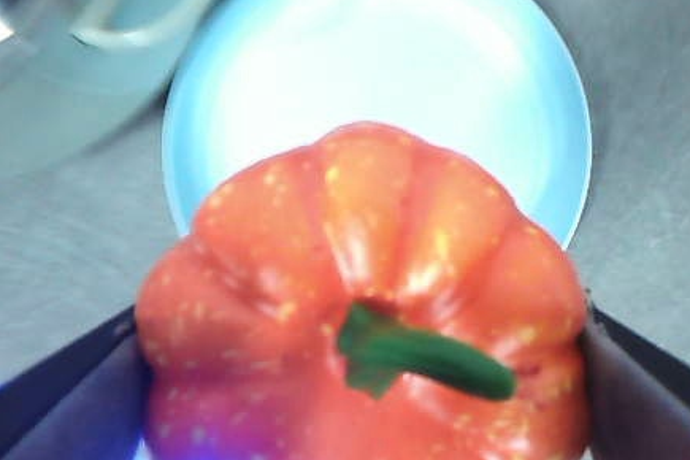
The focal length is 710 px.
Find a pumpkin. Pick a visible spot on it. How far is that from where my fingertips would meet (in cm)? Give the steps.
Where the fingertips would meet: at (364, 319), depth ≈ 13.4 cm
Pumpkin: at (367, 278), depth ≈ 9.9 cm
Forward = object depth − fingertip depth = 9.9 − 13.4 = -3.5 cm
Right of the fingertips ≈ 0.0 cm
Down from the fingertips ≈ -1.3 cm
Straight-line distance = √(forward² + right² + down²) = √((-3.5)² + 0.0² + (-1.3)²) = 3.7 cm
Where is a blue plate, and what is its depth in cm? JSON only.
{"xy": [384, 42], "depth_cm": 36.1}
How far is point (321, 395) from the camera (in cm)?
9.5
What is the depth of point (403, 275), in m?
0.099
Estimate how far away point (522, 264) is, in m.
0.107
